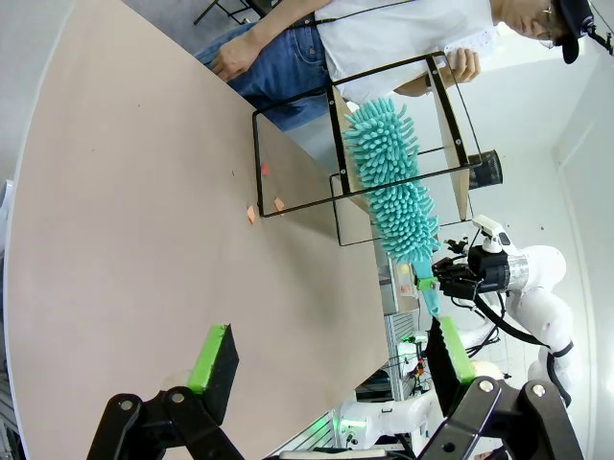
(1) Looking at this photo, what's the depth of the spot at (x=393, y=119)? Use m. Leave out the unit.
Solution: 0.489
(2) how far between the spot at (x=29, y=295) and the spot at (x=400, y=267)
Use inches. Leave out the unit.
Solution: 87.7
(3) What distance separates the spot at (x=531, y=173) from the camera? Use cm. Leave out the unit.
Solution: 282.8
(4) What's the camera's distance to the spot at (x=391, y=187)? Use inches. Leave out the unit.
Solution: 20.6
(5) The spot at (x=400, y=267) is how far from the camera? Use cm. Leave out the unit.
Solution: 226.4
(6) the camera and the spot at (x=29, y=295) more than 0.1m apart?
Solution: yes
